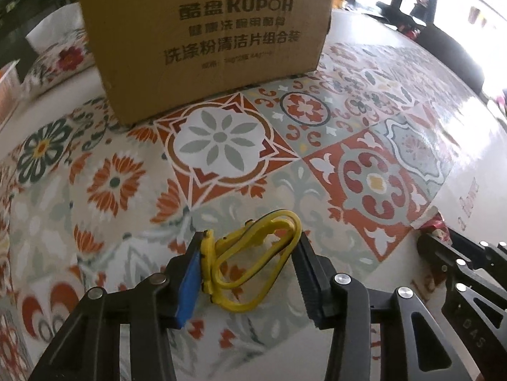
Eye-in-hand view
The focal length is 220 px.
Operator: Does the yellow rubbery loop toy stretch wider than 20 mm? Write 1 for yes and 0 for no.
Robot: 1
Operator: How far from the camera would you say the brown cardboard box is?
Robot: 122 mm
